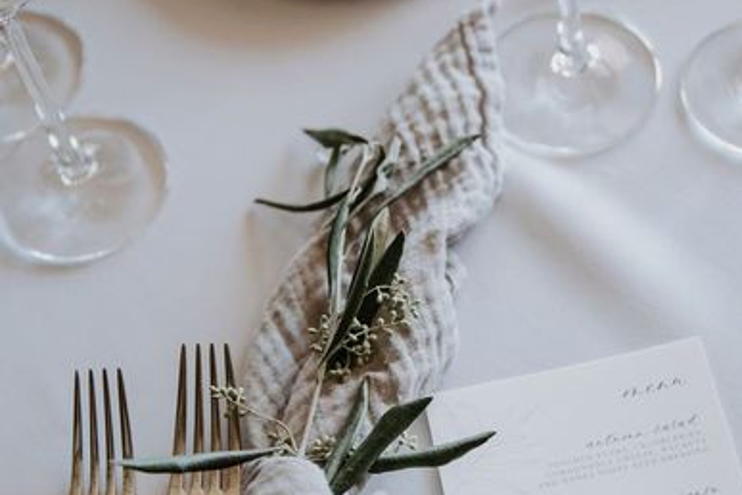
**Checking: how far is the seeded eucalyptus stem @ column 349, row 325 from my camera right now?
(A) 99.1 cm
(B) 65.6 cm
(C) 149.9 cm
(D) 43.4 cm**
(B)

